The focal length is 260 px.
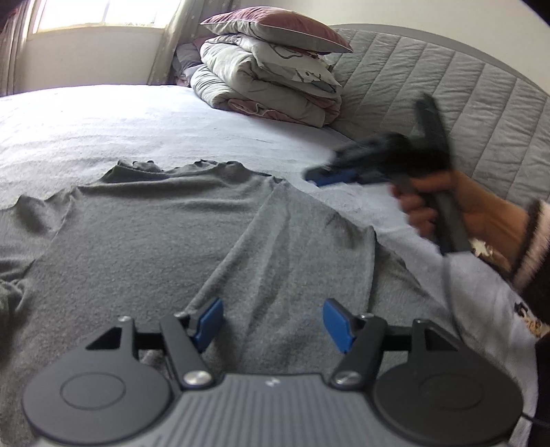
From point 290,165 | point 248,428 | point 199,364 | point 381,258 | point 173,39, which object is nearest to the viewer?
point 248,428

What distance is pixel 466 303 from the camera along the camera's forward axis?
26.4cm

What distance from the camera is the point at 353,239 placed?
0.287 m

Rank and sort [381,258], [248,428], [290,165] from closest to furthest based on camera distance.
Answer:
[248,428]
[381,258]
[290,165]

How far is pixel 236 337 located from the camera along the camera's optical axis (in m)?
0.146

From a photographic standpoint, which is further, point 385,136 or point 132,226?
point 385,136

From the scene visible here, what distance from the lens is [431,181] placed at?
0.230 metres

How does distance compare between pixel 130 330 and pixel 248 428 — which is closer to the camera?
pixel 248 428

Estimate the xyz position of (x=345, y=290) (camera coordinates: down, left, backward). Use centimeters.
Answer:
(4.1, -6.2, -21.0)

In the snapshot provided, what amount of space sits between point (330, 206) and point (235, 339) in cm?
26.9

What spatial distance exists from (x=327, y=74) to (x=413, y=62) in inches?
15.88

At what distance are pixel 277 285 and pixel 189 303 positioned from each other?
69mm

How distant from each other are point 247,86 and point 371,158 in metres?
0.701

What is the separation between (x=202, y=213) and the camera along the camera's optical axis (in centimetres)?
25.2

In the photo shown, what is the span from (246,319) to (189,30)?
8.162ft

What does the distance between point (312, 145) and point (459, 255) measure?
0.480m

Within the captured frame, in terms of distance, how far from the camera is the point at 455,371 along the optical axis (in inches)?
2.10

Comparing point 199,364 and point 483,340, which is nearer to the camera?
point 199,364

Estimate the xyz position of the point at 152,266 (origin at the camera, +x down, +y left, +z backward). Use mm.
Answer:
(17, 88, -172)

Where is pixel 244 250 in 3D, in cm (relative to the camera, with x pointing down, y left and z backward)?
(0.7, 2.4, -21.7)

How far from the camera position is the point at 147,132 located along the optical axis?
1.403 ft

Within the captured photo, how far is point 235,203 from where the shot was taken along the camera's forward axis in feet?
0.928

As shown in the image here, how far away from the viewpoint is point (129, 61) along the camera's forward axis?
1.582m
